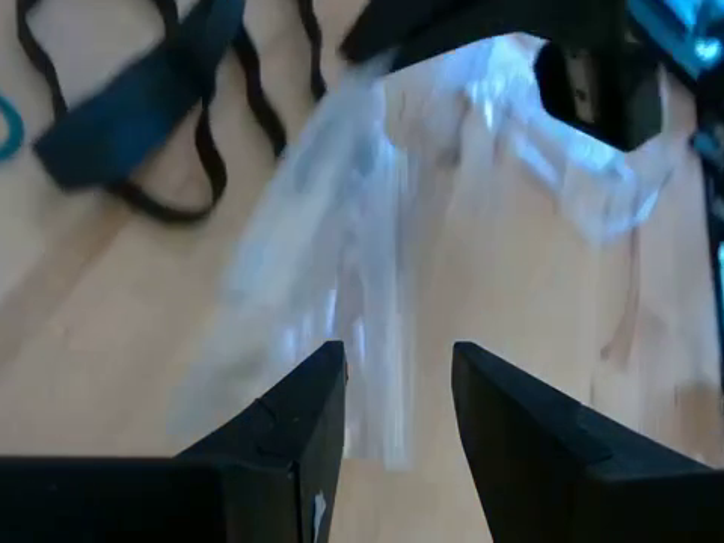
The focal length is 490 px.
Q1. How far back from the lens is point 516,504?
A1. approximately 0.073 m

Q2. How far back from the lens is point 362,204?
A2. approximately 0.266 m

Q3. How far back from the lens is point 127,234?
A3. approximately 0.192 m

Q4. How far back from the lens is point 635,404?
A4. approximately 0.326 m

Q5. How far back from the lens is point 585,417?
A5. approximately 0.070 m

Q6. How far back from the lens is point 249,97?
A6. approximately 0.252 m

